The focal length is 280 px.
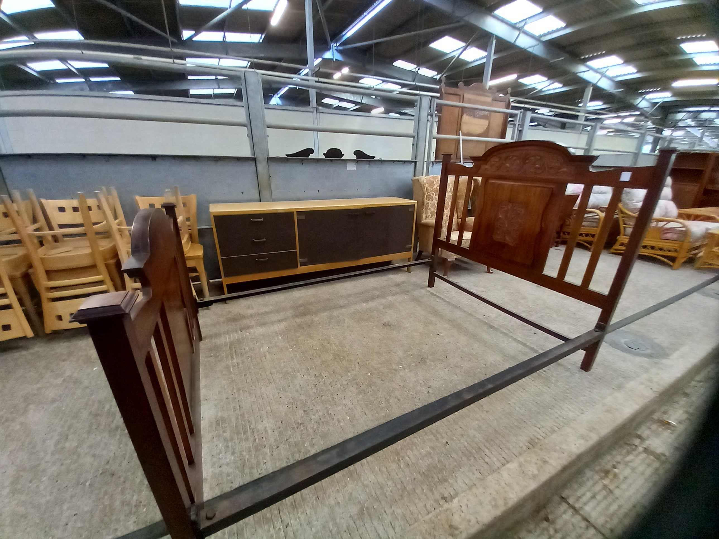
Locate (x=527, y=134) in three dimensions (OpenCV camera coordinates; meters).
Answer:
(2.36, -1.90, 3.86)

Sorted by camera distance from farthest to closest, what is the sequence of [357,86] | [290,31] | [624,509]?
[290,31] → [357,86] → [624,509]

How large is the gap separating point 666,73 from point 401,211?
8.38m

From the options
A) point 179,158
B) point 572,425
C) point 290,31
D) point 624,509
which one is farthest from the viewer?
point 290,31

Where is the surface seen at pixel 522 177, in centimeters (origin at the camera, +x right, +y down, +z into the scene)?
(87, -49, 147)

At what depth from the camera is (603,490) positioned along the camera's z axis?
0.96 meters

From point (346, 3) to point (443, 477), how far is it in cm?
580

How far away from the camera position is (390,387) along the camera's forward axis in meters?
1.30

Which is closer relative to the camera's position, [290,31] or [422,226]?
[422,226]

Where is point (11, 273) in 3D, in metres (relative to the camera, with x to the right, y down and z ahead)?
(-1.84, 0.02, 1.46)

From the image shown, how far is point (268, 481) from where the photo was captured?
59 centimetres

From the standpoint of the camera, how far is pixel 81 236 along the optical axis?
2008mm

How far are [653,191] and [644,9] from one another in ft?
17.2

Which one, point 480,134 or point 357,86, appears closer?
point 357,86

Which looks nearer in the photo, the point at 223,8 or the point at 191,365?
the point at 191,365

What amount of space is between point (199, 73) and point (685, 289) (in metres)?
4.47

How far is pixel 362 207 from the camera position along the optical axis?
7.34 ft

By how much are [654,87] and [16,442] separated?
39.7 ft

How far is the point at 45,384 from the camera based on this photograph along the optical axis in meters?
1.27

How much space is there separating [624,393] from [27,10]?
21.6ft

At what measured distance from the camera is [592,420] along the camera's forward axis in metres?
1.12

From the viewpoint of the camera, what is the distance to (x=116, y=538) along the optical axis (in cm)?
53

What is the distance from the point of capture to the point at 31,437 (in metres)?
1.04
